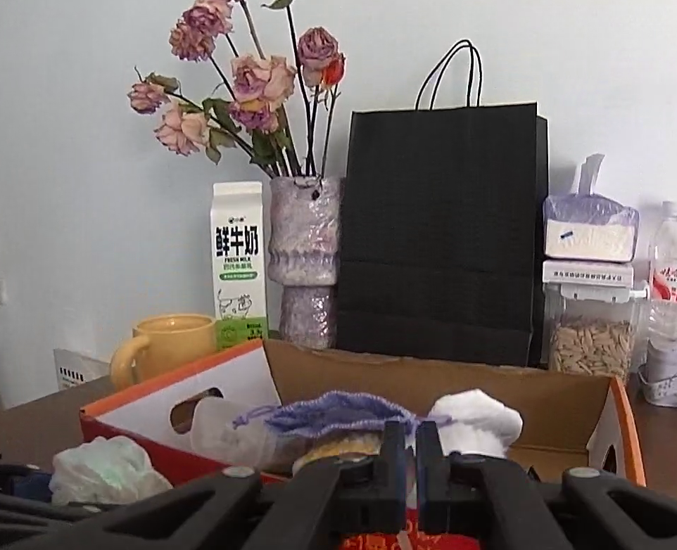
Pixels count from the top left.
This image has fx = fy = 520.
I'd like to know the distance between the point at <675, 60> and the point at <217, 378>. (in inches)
26 in.

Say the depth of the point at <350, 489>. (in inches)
4 in.

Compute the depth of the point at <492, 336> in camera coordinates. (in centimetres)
58 cm.

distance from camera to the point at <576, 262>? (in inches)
20 in.

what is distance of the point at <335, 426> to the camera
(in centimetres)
28 cm.

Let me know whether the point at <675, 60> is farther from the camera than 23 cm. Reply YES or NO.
YES.

